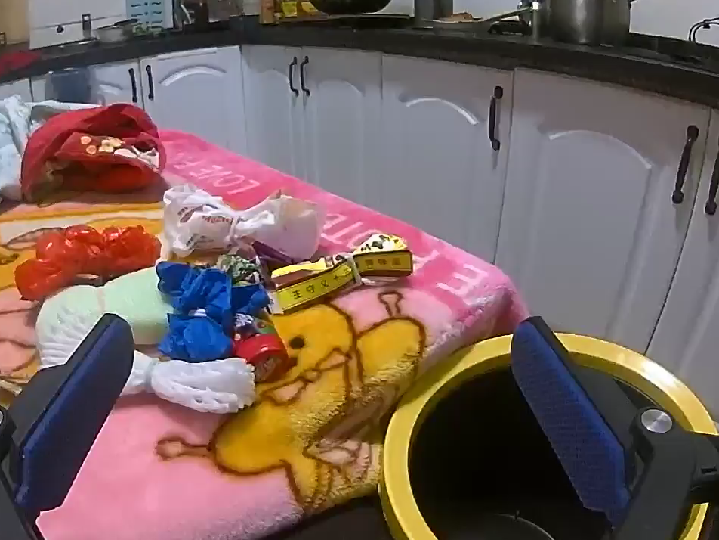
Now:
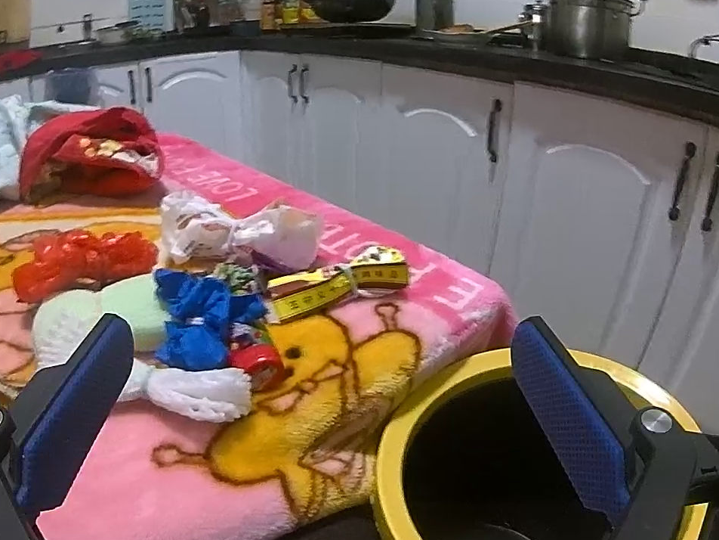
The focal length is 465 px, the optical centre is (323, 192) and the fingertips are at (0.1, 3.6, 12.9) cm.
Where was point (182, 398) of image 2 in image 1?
[185, 390]
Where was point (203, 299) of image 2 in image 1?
[205, 290]
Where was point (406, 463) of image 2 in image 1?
[412, 452]
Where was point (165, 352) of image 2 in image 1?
[168, 344]
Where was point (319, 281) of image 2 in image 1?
[322, 270]
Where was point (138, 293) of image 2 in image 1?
[141, 286]
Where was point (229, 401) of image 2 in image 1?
[233, 391]
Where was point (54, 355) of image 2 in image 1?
[57, 351]
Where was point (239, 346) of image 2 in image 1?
[242, 336]
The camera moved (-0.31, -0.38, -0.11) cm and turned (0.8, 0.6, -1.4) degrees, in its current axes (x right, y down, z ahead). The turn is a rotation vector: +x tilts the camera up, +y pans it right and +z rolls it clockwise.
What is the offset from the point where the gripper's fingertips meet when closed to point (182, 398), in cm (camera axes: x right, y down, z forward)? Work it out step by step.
Same point in image 1: (185, 390)
Lens distortion: too large to triangulate
Estimated depth ≈ 24.1 cm
Right of the camera ≈ -8.1 cm
Down from the camera ≈ 11.9 cm
Offset = (right, down, depth) − fingertips = (-8.1, 11.9, 24.1) − (0.1, 3.6, 12.9) = (-8.2, 8.3, 11.2) cm
If I closed now, would that point be between the fingertips? no
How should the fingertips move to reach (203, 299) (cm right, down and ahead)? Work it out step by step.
Same point in image 1: (205, 290)
Lens distortion: small
Corrected for the turn = (205, 290) rotated by (-0.8, -0.6, 1.4) degrees = (197, 294)
Shift in x = 197 − 203 = -6 px, too small to triangulate
Estimated depth ≈ 30.8 cm
Right of the camera ≈ -8.3 cm
Down from the camera ≈ 7.4 cm
Offset = (right, down, depth) − fingertips = (-8.3, 7.4, 30.8) − (0.1, 3.6, 12.9) = (-8.4, 3.8, 17.9) cm
If I closed now, would that point be between the fingertips? no
